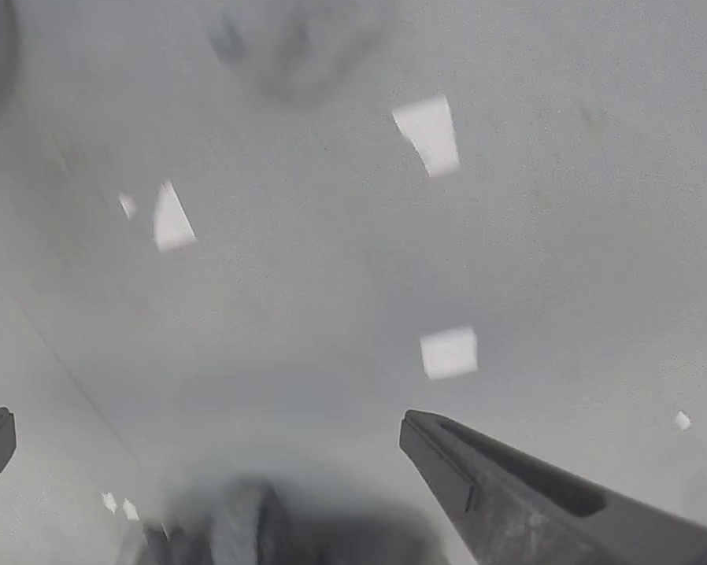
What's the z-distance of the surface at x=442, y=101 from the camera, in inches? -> 10.4 in
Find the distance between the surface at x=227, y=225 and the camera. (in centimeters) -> 29.9 cm
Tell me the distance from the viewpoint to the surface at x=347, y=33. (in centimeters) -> 23.2 cm
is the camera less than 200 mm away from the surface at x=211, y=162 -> no
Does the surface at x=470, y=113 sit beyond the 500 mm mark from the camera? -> no
